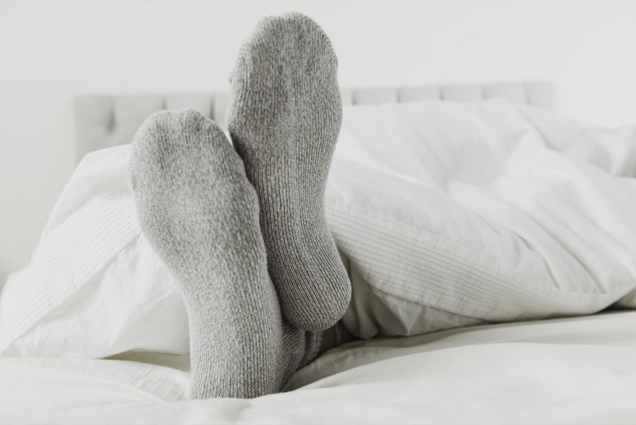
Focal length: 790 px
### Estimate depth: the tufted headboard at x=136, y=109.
about 2.41 metres

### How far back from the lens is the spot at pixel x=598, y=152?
about 1.77 metres

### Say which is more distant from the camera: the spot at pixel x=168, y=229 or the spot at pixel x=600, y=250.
the spot at pixel x=600, y=250

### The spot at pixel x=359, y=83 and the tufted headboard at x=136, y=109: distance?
about 0.81 metres

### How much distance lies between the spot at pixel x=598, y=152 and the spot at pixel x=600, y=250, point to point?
about 0.57 metres

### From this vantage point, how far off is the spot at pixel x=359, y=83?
about 2.80 metres

